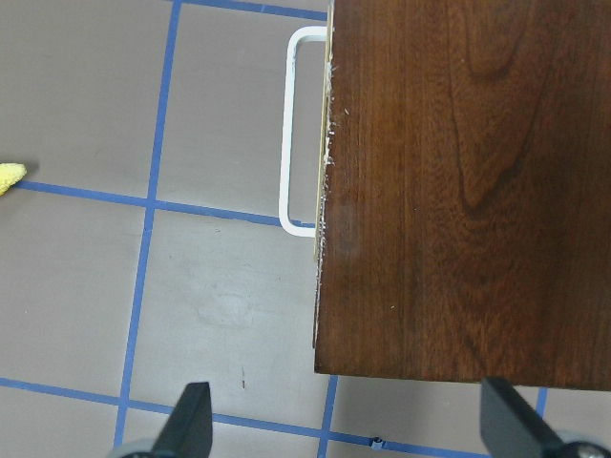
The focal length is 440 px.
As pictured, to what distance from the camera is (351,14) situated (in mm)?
298

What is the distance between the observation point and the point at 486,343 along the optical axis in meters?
0.300

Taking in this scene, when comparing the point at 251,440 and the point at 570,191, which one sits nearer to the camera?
the point at 570,191

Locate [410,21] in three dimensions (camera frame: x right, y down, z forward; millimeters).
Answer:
(68, -140, 298)

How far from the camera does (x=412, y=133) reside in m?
0.300

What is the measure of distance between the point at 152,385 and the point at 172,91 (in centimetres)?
35.1

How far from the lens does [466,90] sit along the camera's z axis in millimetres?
299

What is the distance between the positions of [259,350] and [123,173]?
0.264 meters

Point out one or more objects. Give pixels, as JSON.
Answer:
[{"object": "white bar handle", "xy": [288, 134]}]

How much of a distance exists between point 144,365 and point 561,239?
1.508ft

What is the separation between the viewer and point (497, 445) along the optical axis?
0.132 meters

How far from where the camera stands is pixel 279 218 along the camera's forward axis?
20.38 inches

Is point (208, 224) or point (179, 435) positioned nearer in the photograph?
point (179, 435)

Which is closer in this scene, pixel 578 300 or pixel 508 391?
pixel 508 391

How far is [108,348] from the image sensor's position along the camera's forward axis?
527 mm

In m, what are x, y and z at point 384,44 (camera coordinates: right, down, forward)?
(0.050, -0.125, 0.299)

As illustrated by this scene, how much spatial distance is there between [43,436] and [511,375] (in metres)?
0.537

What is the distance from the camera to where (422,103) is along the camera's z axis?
0.300 metres
